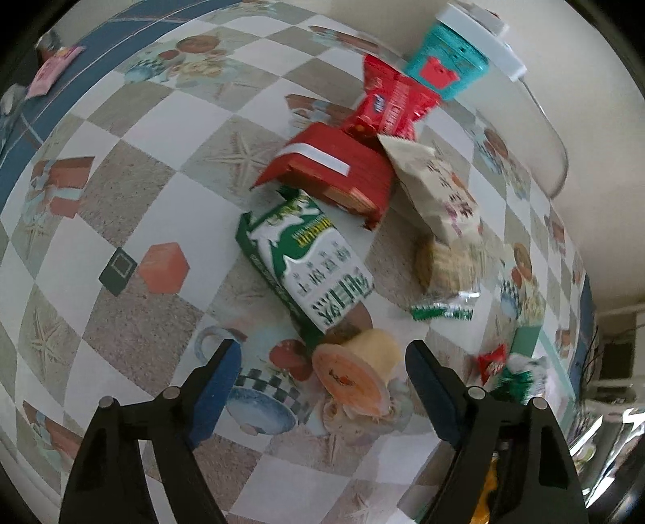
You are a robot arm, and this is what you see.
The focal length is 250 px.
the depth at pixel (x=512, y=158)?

26 cm from the camera.

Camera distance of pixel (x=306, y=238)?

Roughly 12 cm from the viewpoint.

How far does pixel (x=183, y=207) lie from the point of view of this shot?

Its depth is about 13 cm.

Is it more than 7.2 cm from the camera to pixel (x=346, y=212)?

yes

